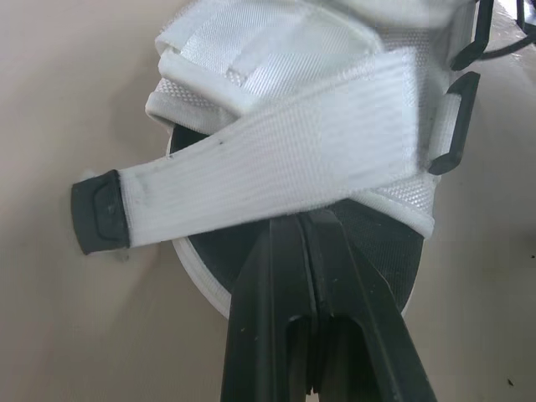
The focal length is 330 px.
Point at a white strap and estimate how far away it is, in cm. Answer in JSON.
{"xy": [337, 140], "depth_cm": 8.1}
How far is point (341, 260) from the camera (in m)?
0.065
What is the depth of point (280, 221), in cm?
7.7
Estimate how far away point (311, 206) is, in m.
0.086
